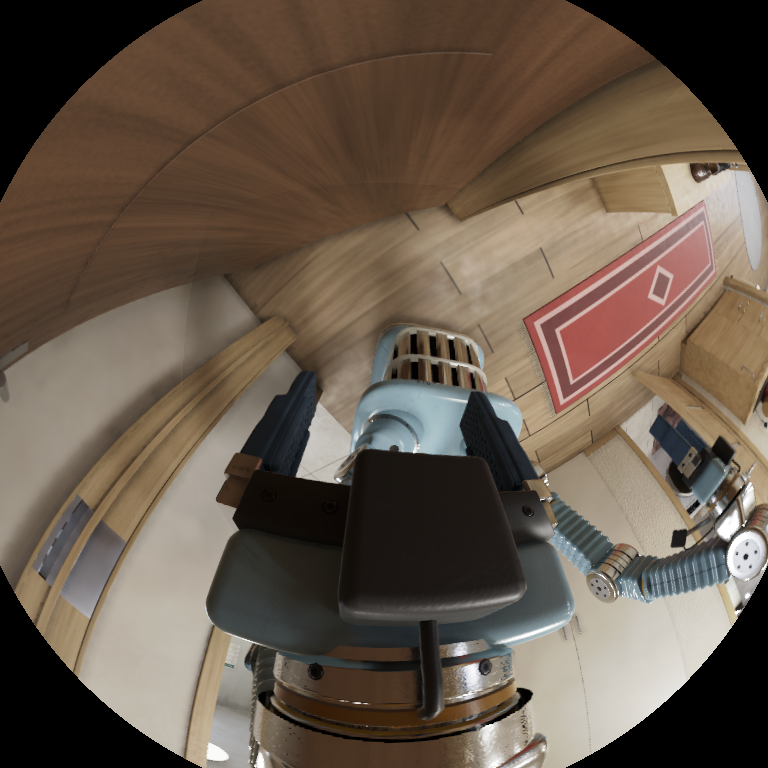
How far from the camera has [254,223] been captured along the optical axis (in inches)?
15.06

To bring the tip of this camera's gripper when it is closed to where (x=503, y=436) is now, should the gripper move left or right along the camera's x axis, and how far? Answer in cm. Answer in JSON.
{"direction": "right", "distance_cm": 5.3}

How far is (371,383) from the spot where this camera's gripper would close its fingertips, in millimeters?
903

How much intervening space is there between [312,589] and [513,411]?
73.4 cm

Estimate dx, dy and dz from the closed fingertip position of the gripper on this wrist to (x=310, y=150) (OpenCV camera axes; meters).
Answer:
(-0.088, -0.273, 0.037)

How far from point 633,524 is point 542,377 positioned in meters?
1.10

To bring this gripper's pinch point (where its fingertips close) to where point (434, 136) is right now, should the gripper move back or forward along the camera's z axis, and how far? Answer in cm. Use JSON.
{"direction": "forward", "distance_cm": 6.0}

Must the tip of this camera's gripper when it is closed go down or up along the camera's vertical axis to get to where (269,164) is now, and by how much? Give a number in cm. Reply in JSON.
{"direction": "up", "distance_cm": 25.7}

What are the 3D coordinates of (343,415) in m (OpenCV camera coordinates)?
(-0.211, 0.164, 1.314)

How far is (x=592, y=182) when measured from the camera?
0.65 m

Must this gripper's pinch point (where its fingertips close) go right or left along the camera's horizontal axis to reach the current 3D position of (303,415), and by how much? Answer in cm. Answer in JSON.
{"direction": "left", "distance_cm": 4.7}

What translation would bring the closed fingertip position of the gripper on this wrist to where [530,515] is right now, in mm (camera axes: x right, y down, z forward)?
(41, 31, -94)

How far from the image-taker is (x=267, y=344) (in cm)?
88.7

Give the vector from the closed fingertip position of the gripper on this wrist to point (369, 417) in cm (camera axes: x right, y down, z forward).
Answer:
(-4.4, 7.9, 51.7)

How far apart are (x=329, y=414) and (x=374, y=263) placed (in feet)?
2.55

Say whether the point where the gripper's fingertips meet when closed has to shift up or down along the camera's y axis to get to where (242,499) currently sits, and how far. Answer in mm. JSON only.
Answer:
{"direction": "down", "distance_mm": 22}

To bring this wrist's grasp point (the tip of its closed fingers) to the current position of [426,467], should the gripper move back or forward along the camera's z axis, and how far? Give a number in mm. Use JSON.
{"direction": "back", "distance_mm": 106}

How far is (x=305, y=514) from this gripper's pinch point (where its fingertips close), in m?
0.10

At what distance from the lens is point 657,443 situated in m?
1.42

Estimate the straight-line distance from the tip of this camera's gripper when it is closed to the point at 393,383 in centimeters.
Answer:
49.5
